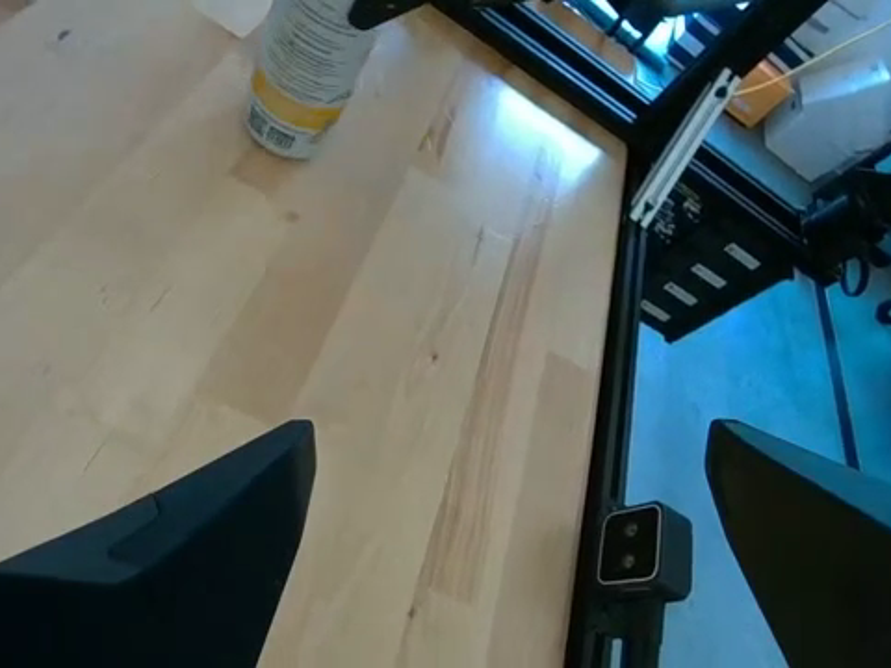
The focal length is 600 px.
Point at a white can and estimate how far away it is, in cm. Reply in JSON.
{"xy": [314, 54], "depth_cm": 32.2}
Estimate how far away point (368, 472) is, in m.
0.314
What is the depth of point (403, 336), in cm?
36.5
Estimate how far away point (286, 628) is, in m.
0.263
